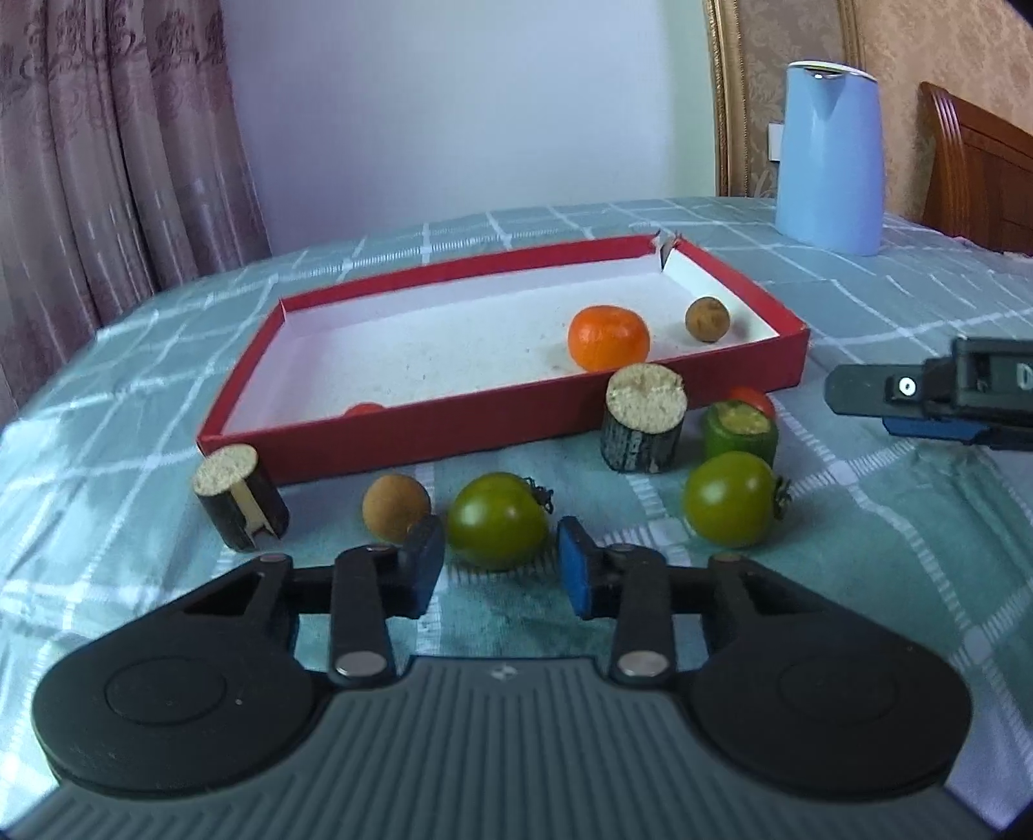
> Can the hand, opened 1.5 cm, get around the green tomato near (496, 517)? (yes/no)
no
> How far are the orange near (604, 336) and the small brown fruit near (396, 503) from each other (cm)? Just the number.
13.6
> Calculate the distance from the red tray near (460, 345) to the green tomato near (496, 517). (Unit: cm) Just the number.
17.4
